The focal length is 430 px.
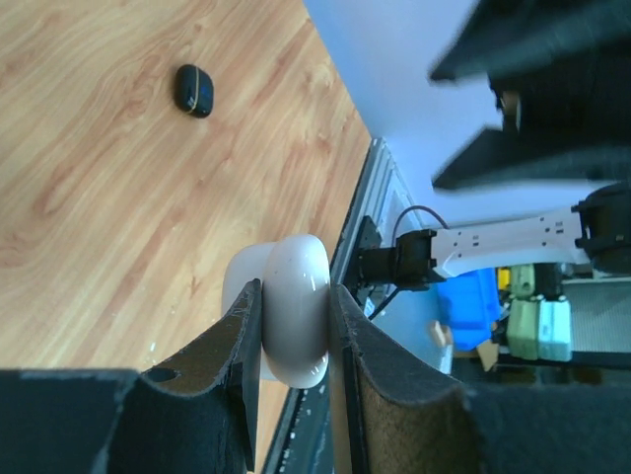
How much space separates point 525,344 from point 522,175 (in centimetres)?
430.1

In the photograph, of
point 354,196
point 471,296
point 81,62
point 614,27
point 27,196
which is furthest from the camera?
point 471,296

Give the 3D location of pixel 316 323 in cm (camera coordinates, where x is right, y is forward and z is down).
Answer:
(0.0, 13.5, 2.7)

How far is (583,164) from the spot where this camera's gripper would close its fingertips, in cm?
16.2

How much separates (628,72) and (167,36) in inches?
16.09

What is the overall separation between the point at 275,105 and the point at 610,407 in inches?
23.74

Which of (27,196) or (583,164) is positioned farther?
(27,196)

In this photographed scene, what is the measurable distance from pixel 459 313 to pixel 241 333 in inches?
41.42

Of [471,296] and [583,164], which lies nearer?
[583,164]

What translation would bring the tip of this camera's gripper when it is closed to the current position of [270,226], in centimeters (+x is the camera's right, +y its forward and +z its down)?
(-5.3, 40.6, -3.2)

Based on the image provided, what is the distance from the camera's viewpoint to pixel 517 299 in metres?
4.13

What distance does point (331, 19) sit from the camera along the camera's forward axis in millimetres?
733

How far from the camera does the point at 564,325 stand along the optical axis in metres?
3.89

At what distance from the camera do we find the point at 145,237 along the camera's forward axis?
394mm

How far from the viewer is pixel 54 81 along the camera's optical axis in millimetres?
337

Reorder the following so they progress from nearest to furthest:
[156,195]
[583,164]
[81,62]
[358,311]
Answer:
1. [358,311]
2. [583,164]
3. [81,62]
4. [156,195]

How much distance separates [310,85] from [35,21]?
1.378 feet

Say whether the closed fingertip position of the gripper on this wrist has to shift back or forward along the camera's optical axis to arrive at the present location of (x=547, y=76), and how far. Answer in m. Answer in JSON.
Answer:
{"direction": "forward", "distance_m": 0.073}

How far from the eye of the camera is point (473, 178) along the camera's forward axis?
0.21 meters

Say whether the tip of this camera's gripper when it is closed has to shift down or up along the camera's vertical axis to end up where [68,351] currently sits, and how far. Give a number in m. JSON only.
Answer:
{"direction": "down", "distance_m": 0.070}

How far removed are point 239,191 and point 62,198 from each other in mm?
212

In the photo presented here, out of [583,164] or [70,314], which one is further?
[70,314]

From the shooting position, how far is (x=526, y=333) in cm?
394.8

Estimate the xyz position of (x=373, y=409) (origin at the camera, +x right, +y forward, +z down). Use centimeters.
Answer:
(0.9, 6.7, 2.7)

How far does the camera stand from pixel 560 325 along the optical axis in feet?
12.79

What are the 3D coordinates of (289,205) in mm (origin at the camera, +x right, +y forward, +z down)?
(-37, 598, -43)

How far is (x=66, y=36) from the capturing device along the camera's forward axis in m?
0.35
